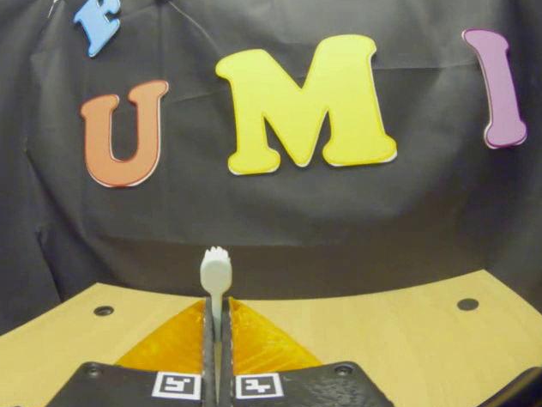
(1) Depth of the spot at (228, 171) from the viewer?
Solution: 60.7 cm.
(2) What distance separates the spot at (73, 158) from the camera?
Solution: 67.6 cm.
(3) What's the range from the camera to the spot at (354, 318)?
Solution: 54.7 cm.
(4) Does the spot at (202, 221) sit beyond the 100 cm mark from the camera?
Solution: No.
